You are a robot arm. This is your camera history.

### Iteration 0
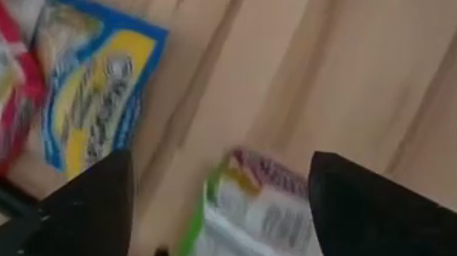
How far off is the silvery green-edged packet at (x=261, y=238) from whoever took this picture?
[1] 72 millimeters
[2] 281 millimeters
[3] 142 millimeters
2
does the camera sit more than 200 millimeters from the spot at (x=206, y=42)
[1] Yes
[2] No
1
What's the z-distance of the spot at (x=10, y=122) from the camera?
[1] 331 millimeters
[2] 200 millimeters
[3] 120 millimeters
1
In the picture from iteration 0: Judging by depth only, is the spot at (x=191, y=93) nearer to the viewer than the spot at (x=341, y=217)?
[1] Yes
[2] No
2

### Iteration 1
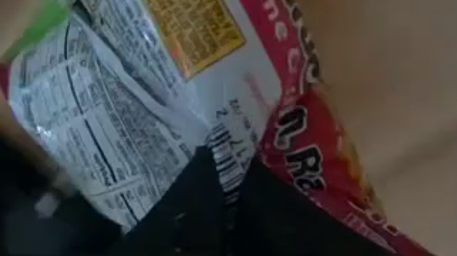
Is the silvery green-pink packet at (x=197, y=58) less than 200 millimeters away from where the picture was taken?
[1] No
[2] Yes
2
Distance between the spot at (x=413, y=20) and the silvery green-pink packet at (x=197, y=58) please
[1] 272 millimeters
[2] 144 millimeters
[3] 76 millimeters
3
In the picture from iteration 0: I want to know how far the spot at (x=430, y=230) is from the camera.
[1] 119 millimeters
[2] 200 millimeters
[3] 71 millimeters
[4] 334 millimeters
3
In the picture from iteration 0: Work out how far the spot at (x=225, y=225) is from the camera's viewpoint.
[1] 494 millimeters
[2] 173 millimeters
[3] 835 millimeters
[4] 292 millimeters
4

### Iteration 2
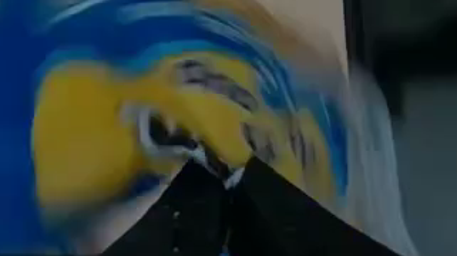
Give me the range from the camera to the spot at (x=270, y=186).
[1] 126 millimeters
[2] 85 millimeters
2
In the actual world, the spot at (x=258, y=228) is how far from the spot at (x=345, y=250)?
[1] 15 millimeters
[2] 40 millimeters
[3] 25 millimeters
1
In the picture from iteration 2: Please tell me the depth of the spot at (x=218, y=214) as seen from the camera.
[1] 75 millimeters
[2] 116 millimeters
1

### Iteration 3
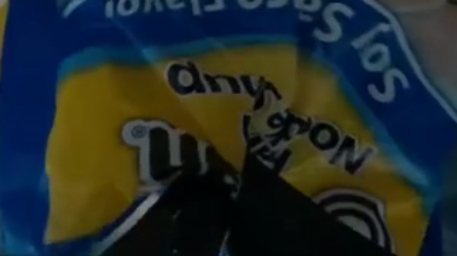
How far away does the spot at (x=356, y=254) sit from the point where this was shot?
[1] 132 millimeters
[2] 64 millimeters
2

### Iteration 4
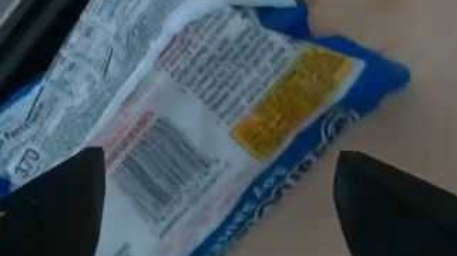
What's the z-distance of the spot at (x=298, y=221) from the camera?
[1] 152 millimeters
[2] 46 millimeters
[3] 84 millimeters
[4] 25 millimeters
1
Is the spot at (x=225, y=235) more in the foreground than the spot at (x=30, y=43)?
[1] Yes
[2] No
1
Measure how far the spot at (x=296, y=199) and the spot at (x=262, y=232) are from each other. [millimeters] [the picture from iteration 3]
10 millimeters

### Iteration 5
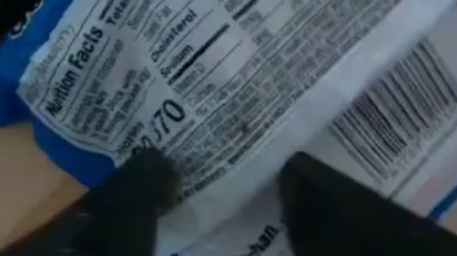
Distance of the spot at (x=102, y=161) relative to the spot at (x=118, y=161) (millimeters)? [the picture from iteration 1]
5 millimeters
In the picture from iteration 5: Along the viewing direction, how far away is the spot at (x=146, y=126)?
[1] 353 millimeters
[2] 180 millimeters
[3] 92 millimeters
3
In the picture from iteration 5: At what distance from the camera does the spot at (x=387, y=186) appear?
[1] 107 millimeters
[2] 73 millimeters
1
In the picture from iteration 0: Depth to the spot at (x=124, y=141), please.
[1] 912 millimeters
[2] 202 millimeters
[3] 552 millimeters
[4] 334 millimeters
4
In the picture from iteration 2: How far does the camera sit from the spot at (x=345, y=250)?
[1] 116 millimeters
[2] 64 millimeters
2
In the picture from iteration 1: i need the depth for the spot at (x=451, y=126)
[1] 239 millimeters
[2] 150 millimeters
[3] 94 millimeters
2
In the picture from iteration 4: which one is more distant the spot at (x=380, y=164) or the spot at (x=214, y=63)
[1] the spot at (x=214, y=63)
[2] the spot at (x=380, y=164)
1
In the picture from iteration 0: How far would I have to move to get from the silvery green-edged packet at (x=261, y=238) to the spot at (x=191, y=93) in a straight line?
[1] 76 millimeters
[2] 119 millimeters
2
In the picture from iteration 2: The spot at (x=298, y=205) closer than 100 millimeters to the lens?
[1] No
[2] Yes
2
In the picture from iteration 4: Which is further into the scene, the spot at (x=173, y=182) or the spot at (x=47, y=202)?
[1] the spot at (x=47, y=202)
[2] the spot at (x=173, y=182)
2
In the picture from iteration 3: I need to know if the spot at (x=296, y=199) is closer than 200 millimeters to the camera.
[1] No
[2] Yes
2
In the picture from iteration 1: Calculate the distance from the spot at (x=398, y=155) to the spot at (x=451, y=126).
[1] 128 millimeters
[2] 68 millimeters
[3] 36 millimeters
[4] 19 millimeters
4
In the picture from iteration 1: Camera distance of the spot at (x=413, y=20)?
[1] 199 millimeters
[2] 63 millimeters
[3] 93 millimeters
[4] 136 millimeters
4
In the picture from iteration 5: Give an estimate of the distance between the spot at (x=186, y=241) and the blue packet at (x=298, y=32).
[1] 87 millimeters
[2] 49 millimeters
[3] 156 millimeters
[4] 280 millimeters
2
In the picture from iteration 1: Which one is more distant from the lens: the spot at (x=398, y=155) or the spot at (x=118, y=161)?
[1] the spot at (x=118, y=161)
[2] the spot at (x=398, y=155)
2
